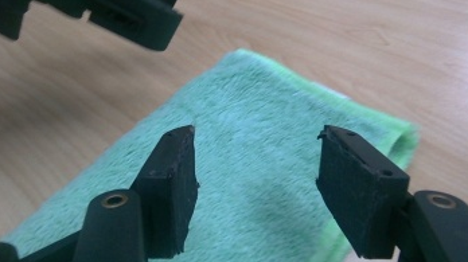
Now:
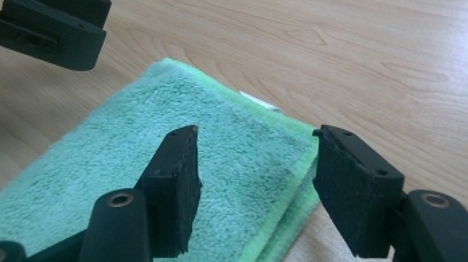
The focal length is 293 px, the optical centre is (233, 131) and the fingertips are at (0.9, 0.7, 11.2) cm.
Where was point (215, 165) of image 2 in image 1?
[295, 147]
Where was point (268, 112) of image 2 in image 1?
[343, 101]
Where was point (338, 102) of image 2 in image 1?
[404, 98]
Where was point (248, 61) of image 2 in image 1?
[313, 56]
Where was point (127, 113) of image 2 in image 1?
[208, 96]
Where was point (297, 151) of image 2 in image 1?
[375, 137]
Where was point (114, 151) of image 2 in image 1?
[198, 129]
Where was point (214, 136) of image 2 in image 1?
[292, 121]
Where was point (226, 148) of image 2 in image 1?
[304, 132]
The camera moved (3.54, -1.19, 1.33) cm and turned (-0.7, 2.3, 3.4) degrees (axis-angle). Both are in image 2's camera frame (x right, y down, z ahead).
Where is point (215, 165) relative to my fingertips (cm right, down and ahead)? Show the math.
In image 1: (295, 147)
Lens distortion: small
With the camera's turn undone = (295, 147) rotated by (0.7, -2.3, -3.4) degrees = (284, 140)
Disparity in x = 284 - 215 = 69 px
Pixels from centre = 284 - 233 = 51 px
Depth = (focal length * move right - pixels from centre * move ahead) / disparity = (293 * 3.54 - 51 * 1.33) / 69 = (1037.22 - 67.83) / 69 = 969.39 / 69 = 14.0 cm
Right of the camera = (x - centre x) * depth / focal length = (215 - 233) * 14.0 / 293 = -0.9 cm
Down from the camera = (y - centre y) * depth / focal length = (165 - 131) * 14.0 / 293 = 1.6 cm
From the fingertips = (right, down, depth) - fingertips = (-0.9, 1.6, 14.0) - (0.9, 0.7, 11.2) = (-1.8, 0.9, 2.8) cm
Would the fingertips close on that exact spot? no
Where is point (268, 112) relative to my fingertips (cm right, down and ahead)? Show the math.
In image 1: (343, 101)
Lens distortion: small
With the camera's turn undone = (343, 101) rotated by (0.7, -2.3, -3.4) degrees = (328, 92)
Disparity in x = 328 - 268 = 60 px
Pixels from centre = 328 - 233 = 95 px
Depth = (focal length * move right - pixels from centre * move ahead) / disparity = (293 * 3.54 - 95 * 1.33) / 60 = (1037.22 - 126.35) / 60 = 910.87 / 60 = 15.2 cm
Right of the camera = (x - centre x) * depth / focal length = (268 - 233) * 15.2 / 293 = 1.8 cm
Down from the camera = (y - centre y) * depth / focal length = (112 - 131) * 15.2 / 293 = -1.0 cm
From the fingertips = (right, down, depth) - fingertips = (1.8, -1.0, 15.2) - (0.9, 0.7, 11.2) = (0.9, -1.7, 4.0) cm
Would the fingertips close on that exact spot? no
